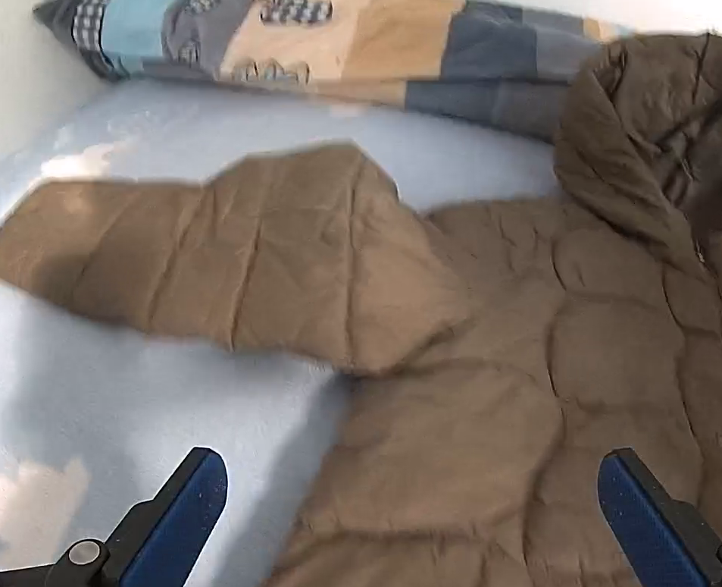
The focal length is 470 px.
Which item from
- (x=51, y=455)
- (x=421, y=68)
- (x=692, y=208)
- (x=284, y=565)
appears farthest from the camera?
(x=421, y=68)

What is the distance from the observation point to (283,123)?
0.548 meters

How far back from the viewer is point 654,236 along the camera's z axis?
369 millimetres

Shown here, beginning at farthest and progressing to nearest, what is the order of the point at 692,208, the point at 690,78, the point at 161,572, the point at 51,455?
1. the point at 692,208
2. the point at 690,78
3. the point at 51,455
4. the point at 161,572

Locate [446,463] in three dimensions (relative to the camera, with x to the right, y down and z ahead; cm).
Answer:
(4.0, 8.1, 21.2)

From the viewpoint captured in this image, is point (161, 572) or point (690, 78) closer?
point (161, 572)

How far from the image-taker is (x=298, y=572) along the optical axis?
17.7cm

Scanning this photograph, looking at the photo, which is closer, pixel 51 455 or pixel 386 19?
pixel 51 455

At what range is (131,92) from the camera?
0.650 meters

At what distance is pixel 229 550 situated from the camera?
0.206 m

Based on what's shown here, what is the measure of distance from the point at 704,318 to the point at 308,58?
1.780ft

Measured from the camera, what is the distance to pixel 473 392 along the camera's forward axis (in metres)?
0.242

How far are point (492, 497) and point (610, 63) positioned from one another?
404 mm

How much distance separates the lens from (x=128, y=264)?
33.2cm

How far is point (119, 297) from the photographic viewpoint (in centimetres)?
31.5

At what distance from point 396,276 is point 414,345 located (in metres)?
0.044

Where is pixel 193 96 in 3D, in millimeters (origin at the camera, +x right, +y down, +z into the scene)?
(-253, -290, 620)

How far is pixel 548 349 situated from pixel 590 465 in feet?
0.268

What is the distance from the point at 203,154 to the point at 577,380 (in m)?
0.444

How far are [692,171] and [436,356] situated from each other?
0.405m

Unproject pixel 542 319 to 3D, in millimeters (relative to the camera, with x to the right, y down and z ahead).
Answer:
(118, 16, 289)

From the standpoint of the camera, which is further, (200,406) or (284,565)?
(200,406)

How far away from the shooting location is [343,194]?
318mm
